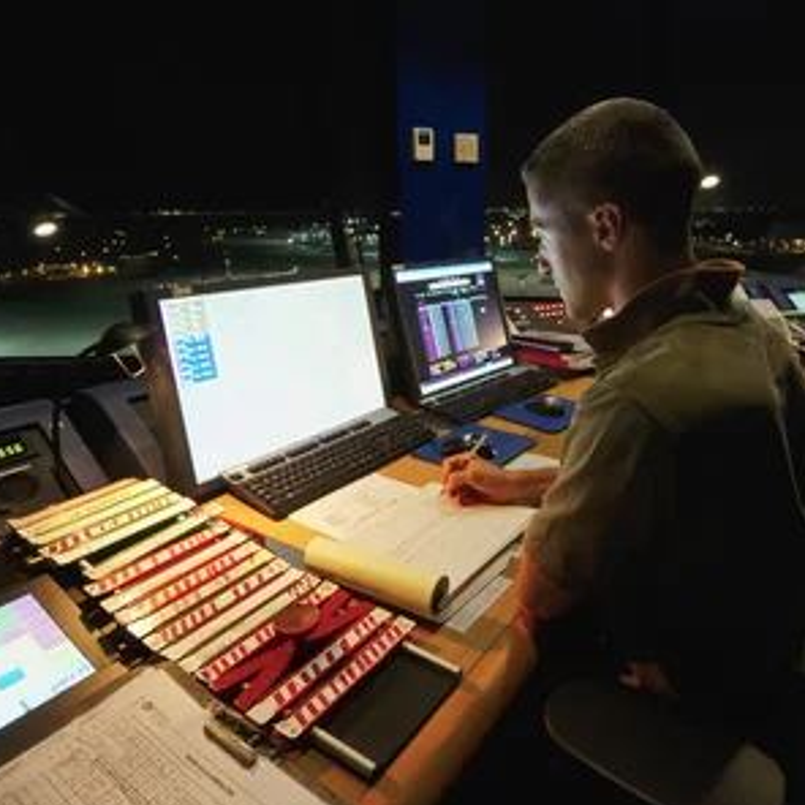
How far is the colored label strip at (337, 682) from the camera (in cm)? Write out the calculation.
Edge pixels: (279, 738), (408, 618)
Actual size ≈ 21.5 cm
Size in the image = √((408 − 279)² + (738 − 618)²) = 176 px
Focal length ≈ 600 px
Depth = focal length × actual size / size in the image = 600 × 21.5 / 176 = 73.3 cm
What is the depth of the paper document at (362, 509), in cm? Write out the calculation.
Edge pixels: (291, 518), (418, 488)
Actual size ≈ 26.2 cm
Size in the image = √((418 − 291)² + (518 − 488)²) = 130 px
Depth = focal length × actual size / size in the image = 600 × 26.2 / 130 = 120.9 cm
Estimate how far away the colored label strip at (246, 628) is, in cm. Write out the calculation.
Edge pixels: (186, 673), (323, 579)
Actual size ≈ 22.2 cm
Size in the image = √((323 − 186)² + (673 − 579)²) = 166 px
Depth = focal length × actual size / size in the image = 600 × 22.2 / 166 = 80.2 cm
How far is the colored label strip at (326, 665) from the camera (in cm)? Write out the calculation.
Edge pixels: (252, 721), (387, 611)
Actual size ≈ 21.2 cm
Size in the image = √((387 − 252)² + (721 − 611)²) = 174 px
Depth = focal length × actual size / size in the image = 600 × 21.2 / 174 = 73.1 cm
